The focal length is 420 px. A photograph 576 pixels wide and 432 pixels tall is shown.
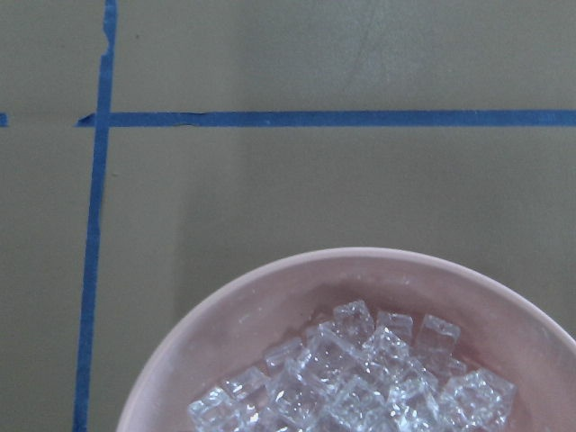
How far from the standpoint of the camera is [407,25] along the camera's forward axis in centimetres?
26.4

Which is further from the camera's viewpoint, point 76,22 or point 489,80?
point 76,22

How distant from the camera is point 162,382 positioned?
0.175 meters

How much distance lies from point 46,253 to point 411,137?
25.3 cm

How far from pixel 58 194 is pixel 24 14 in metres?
0.135

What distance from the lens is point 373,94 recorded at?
0.264 m

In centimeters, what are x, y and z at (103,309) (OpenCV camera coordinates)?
(-12.2, 6.2, 27.4)

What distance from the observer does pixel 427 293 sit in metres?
0.198

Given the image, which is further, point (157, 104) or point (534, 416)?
point (157, 104)

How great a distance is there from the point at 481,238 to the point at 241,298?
0.513 feet

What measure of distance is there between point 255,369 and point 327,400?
0.044 m

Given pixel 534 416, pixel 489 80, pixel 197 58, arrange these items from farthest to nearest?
pixel 197 58 → pixel 489 80 → pixel 534 416

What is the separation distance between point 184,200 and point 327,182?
0.093 meters

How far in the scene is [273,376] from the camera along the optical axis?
0.731 feet

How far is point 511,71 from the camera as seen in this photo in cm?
25.5

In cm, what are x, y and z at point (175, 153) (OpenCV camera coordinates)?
(-7.5, -4.1, 27.5)

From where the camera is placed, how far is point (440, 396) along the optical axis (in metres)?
0.201

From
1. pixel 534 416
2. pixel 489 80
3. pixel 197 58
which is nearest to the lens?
pixel 534 416

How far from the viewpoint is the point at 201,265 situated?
0.880ft

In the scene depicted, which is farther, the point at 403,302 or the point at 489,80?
the point at 489,80

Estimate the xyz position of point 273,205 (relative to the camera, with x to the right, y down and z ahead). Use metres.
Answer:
(-0.010, -0.006, 0.266)

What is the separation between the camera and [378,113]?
262mm

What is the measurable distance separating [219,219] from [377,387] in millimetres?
137
